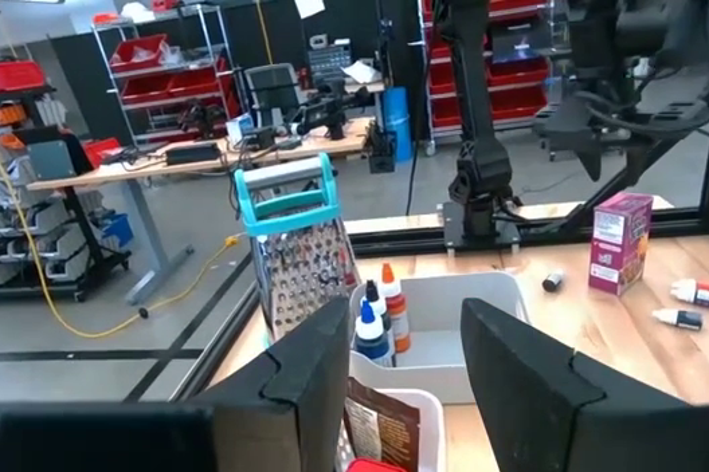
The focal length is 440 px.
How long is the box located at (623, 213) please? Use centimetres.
13.2cm

